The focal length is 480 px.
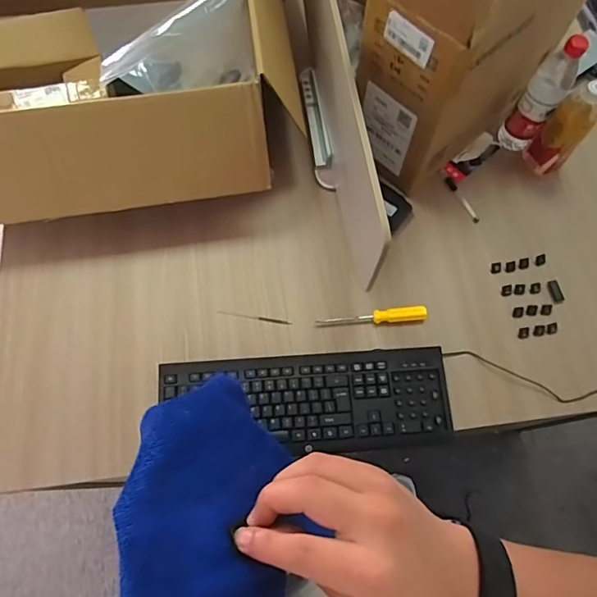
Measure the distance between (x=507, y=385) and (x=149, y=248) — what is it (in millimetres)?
646

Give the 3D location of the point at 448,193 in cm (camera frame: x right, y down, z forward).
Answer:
(28.1, -19.8, 89.4)

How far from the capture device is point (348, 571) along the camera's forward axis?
0.258 metres

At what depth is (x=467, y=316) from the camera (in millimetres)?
806

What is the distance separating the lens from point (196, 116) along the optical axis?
0.697 meters

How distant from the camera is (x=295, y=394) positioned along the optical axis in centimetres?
72.8

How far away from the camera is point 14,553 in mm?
1320

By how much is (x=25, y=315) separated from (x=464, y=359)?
2.383 feet

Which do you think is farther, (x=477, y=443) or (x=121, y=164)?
(x=477, y=443)

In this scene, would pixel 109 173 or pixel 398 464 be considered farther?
pixel 398 464

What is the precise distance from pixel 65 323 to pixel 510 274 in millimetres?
760

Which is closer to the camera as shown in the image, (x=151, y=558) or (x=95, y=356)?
(x=151, y=558)

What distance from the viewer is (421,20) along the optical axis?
599mm

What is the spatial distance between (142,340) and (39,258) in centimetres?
23.8

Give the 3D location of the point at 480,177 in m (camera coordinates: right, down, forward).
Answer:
(0.349, -0.231, 0.909)

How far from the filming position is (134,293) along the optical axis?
0.795 m

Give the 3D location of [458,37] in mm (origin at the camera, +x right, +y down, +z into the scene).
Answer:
(194, -318, 578)

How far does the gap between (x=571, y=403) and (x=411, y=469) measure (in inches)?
30.48

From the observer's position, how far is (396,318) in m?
0.796

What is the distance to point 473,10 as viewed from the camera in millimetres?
538

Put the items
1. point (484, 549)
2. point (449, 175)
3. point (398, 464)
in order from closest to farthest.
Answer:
point (484, 549)
point (449, 175)
point (398, 464)

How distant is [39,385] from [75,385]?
0.190ft

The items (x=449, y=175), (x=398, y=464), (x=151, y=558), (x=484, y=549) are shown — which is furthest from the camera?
(x=398, y=464)
